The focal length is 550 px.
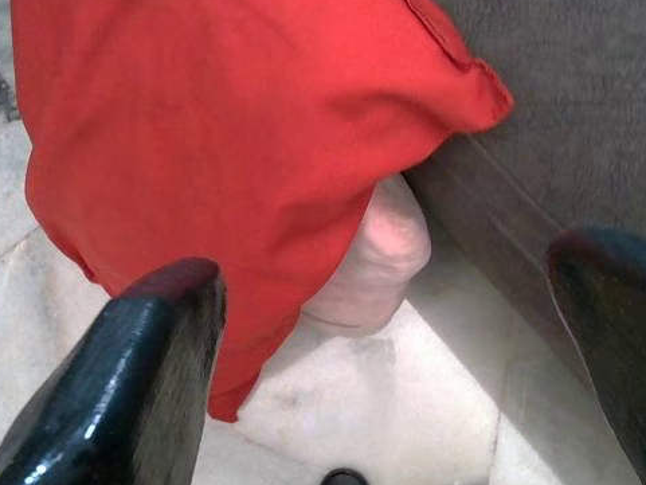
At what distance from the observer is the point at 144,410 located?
2.38 inches

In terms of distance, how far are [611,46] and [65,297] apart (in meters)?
0.694

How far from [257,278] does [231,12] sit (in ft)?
0.499

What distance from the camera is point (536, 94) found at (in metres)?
0.262

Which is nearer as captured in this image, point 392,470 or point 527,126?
point 527,126

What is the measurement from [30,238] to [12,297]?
0.276 ft

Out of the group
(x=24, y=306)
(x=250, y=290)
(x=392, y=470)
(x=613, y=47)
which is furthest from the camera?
(x=24, y=306)

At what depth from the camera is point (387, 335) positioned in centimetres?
66.0

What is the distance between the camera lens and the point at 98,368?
6.0 centimetres

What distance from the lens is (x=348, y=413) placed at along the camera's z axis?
65.0cm

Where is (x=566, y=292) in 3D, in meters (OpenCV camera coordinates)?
(0.043, 0.009, 0.096)

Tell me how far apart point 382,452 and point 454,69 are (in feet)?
1.658

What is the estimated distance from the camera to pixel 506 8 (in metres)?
0.266

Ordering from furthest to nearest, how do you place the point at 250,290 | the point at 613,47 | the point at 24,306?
1. the point at 24,306
2. the point at 250,290
3. the point at 613,47

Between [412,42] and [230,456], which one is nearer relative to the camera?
[412,42]

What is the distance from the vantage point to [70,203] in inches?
17.96

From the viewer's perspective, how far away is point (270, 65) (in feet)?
0.849

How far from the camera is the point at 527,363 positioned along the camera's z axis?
25.25 inches

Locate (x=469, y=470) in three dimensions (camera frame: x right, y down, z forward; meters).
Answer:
(0.170, 0.267, 0.627)

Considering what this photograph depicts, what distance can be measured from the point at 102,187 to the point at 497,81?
0.923 feet

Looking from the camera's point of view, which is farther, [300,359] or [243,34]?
[300,359]

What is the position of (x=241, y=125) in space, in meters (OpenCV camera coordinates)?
(-0.042, -0.059, 0.275)

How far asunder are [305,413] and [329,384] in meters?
0.045
